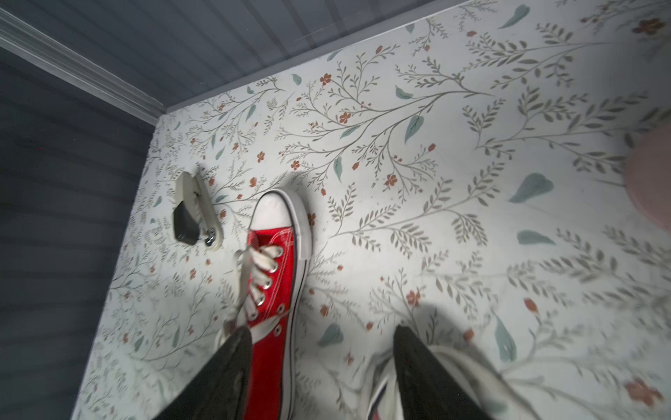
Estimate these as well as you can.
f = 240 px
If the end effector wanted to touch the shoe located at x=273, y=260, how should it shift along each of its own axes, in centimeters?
left 5.6, down 7.1 and forward 13.6
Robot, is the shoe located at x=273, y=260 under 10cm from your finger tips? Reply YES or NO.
NO
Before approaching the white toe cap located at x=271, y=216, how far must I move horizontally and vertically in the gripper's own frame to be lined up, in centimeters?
left 6.4 and down 4.3
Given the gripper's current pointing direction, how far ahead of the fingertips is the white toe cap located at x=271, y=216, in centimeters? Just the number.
17.4
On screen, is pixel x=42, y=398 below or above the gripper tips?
below
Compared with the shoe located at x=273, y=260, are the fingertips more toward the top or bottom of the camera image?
bottom
